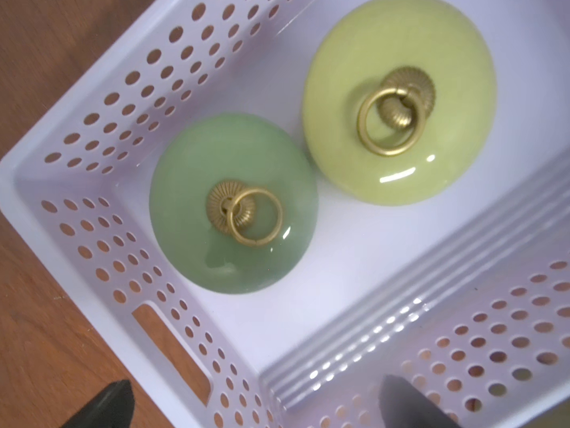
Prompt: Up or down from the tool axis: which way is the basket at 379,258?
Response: down

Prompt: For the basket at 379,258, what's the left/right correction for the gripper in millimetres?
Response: right by 93 millimetres

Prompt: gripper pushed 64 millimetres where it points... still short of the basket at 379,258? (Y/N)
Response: Y

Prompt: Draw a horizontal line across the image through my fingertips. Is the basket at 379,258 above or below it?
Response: above

